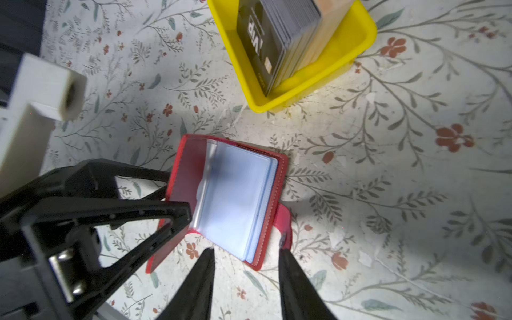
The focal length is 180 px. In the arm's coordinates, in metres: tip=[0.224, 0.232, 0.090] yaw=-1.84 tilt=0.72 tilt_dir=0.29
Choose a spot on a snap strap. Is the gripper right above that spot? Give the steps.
Snap strap: pixel (285, 227)
Where the gripper would land: (283, 229)
Offset right in the picture ≈ 0.003 m
Offset up in the picture ≈ 0.002 m
Picture right, in the arm's axes = (cos(yaw), sin(yaw)) = (cos(-1.84), sin(-1.84)) = (-0.266, -0.964)
Picture up, in the arm's axes = (-sin(yaw), cos(yaw)) = (0.964, -0.266)
Move = offset right × picture right + offset up × picture up = 0.003 × (-0.266, -0.964) + 0.002 × (0.964, -0.266) = (0.001, -0.003) m
Goal = tip + move = (0.224, 0.232) + (0.001, -0.003) = (0.225, 0.229) m
Distance to move = √(0.001² + (-0.003)²) = 0.003 m
Lined up (within 0.02 m)? 0.003 < 0.02, so yes
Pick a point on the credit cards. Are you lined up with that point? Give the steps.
Credit cards: pixel (277, 36)
Where the gripper would land: (283, 229)
Offset right in the picture ≈ 0.011 m, ignoring height (the point only appears left of the landing spot because of the viewpoint)
Offset up in the picture ≈ 0.137 m
Picture right, in the arm's axes = (cos(yaw), sin(yaw)) = (cos(-1.84), sin(-1.84)) = (-0.266, -0.964)
Picture up, in the arm's axes = (-sin(yaw), cos(yaw)) = (0.964, -0.266)
Move = offset right × picture right + offset up × picture up = 0.011 × (-0.266, -0.964) + 0.137 × (0.964, -0.266) = (0.129, -0.047) m
Goal = tip + move = (0.224, 0.232) + (0.129, -0.047) = (0.353, 0.185) m
Distance to move = √(0.129² + (-0.047)²) = 0.137 m
Lined up (within 0.02 m)? 0.137 ≥ 0.02, so no
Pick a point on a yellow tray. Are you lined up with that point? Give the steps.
Yellow tray: pixel (318, 80)
Where the gripper would land: (283, 229)
Offset right in the picture ≈ 0.037 m
Offset up in the picture ≈ 0.104 m
Picture right, in the arm's axes = (cos(yaw), sin(yaw)) = (cos(-1.84), sin(-1.84)) = (-0.266, -0.964)
Picture up, in the arm's axes = (-sin(yaw), cos(yaw)) = (0.964, -0.266)
Move = offset right × picture right + offset up × picture up = 0.037 × (-0.266, -0.964) + 0.104 × (0.964, -0.266) = (0.090, -0.063) m
Goal = tip + move = (0.224, 0.232) + (0.090, -0.063) = (0.314, 0.169) m
Distance to move = √(0.090² + (-0.063)²) = 0.110 m
Lined up (within 0.02 m)? 0.110 ≥ 0.02, so no
